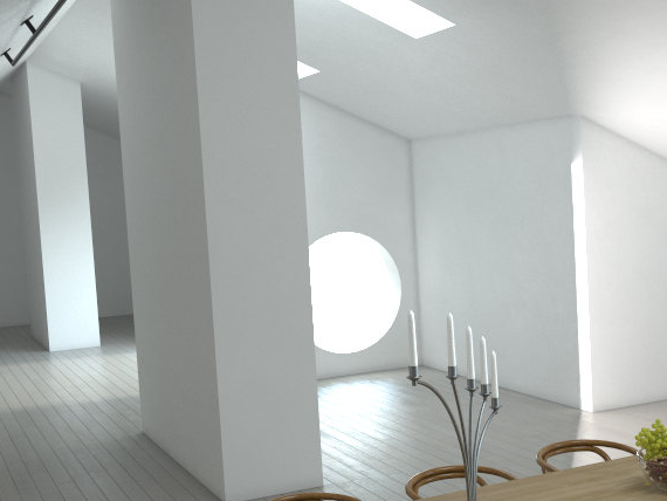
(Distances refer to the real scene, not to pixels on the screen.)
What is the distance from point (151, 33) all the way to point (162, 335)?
2.36 meters

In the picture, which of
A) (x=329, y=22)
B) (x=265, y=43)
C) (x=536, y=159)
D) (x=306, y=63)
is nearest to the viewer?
(x=265, y=43)

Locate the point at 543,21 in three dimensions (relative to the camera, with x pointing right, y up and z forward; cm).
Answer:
(145, 158, 710)

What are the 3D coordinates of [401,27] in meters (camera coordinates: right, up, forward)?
(0.55, 1.79, 8.33)

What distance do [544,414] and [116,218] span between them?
1238 cm

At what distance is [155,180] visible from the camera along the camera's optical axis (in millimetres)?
8266

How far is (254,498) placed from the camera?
7142 millimetres

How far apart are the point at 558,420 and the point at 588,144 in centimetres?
241

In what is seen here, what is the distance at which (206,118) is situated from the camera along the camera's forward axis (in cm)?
694

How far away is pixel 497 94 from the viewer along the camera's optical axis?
9071 millimetres

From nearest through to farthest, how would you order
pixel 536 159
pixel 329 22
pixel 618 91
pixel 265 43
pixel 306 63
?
pixel 265 43 < pixel 618 91 < pixel 329 22 < pixel 536 159 < pixel 306 63

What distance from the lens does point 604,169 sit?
895 centimetres

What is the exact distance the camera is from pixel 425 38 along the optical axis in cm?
829

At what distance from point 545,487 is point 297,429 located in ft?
10.7

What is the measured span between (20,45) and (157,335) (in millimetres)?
4400

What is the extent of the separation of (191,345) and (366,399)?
10.1 feet

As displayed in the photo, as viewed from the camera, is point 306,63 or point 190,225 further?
point 306,63

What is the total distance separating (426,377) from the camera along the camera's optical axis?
11245 mm

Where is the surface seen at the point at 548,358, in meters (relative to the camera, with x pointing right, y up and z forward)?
(2.01, -1.02, 9.58)

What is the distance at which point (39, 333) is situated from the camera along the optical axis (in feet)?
53.8

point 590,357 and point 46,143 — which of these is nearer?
point 590,357

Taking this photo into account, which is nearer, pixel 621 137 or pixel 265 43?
pixel 265 43

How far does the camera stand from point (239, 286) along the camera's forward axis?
706cm
